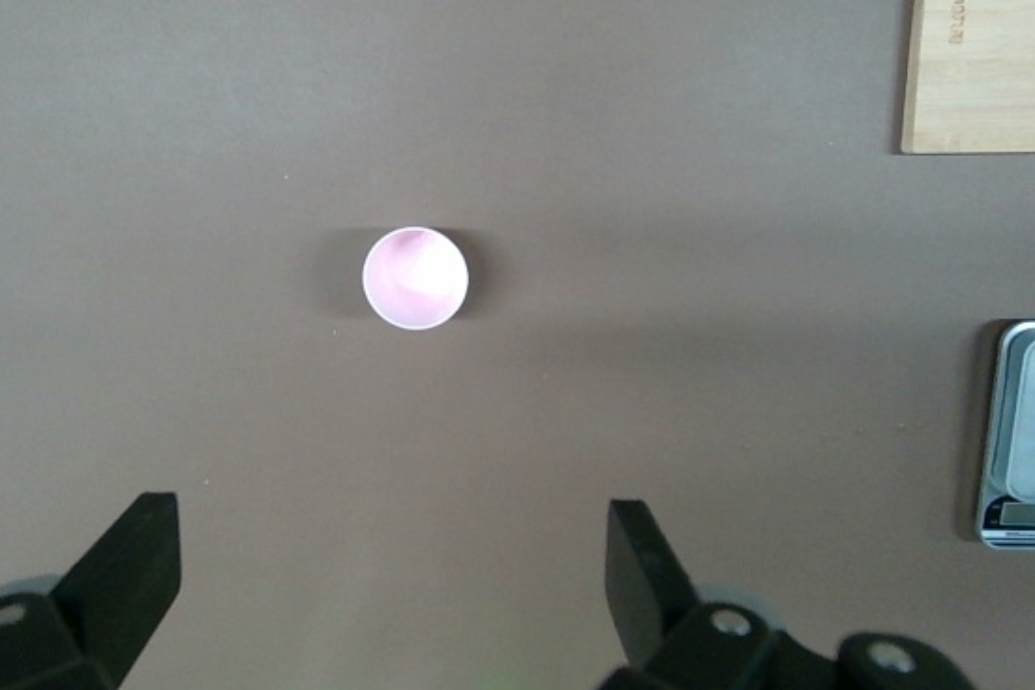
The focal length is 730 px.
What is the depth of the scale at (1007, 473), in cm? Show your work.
Real size ≈ 19.2 cm
Opposite edges: (1005, 330), (1005, 548)
Size in pixels = 548 − 330 = 218 px
Distance = focal length × real size ÷ size in pixels = 730 × 19.2 ÷ 218 = 64.3 cm
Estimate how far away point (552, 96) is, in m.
0.593
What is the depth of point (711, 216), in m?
0.605
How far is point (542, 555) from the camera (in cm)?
65.6
